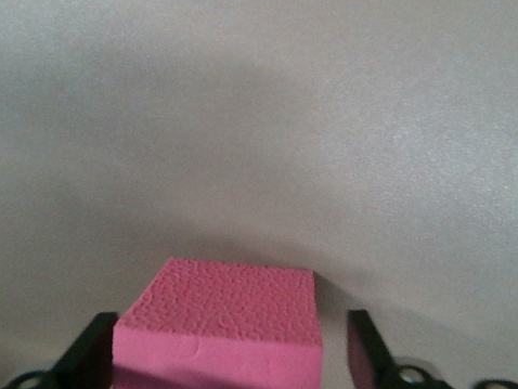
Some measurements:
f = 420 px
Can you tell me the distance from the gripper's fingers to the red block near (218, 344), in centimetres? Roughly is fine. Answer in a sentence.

The Euclidean distance from the gripper fingertips to the red block near (218, 344) is 5 cm.

